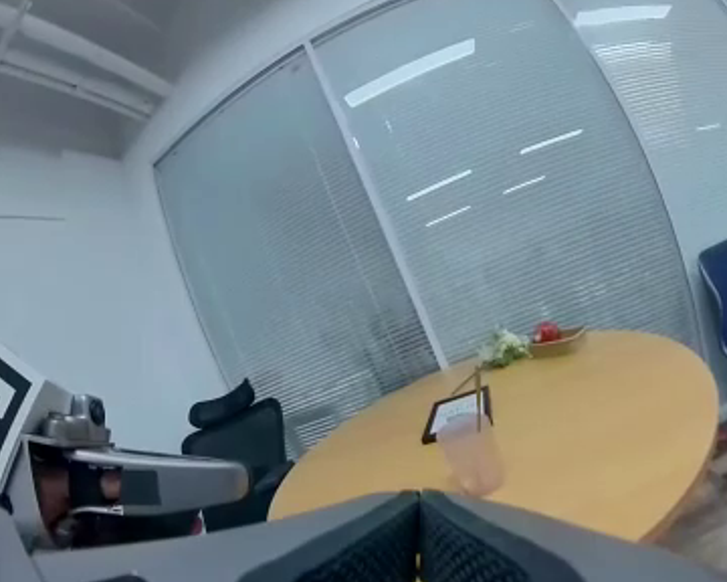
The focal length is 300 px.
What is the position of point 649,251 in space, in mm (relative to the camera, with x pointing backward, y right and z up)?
(-882, 1080, 200)

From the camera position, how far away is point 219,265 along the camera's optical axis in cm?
152.8

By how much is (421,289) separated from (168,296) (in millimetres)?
1338

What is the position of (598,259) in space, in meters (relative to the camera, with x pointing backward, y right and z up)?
(-0.958, 0.876, 0.150)

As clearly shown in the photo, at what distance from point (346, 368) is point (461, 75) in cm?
133.5

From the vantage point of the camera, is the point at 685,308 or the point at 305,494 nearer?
the point at 305,494

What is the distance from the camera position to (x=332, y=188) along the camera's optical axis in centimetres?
132.1

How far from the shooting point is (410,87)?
1190 millimetres

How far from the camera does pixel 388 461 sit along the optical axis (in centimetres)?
55.5

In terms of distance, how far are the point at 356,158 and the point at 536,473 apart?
4.156 feet

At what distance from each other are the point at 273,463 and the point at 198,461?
1175 mm

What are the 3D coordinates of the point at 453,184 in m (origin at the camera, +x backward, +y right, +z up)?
(-1.144, 0.337, 0.420)

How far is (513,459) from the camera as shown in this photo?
37.5 centimetres

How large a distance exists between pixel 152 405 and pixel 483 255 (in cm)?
164.8

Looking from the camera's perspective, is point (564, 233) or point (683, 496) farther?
point (564, 233)

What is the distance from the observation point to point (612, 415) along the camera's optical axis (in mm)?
348

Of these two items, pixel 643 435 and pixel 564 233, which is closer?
pixel 643 435

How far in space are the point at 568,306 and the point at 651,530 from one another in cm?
100.8

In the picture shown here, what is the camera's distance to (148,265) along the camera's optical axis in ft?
5.235

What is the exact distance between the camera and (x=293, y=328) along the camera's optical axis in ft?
4.590

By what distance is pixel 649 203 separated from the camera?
0.878m

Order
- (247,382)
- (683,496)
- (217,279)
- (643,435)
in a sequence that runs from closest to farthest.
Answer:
(683,496)
(643,435)
(247,382)
(217,279)

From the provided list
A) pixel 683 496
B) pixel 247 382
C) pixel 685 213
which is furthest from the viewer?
pixel 247 382
